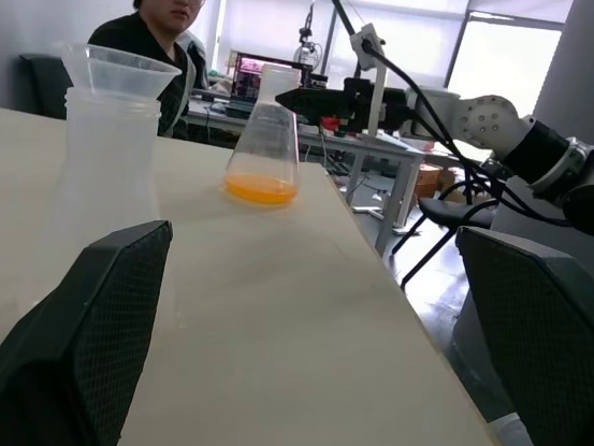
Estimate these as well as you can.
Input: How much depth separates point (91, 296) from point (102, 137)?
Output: 11.7 cm.
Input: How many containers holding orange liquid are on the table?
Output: Just one.
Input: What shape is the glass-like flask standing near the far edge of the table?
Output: It is conical, with a wide base that narrows towards the top.
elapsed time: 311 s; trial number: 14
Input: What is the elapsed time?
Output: The elapsed time is 311 s.
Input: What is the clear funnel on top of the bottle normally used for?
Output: It is normally used to guide liquid into a narrow opening without spilling.
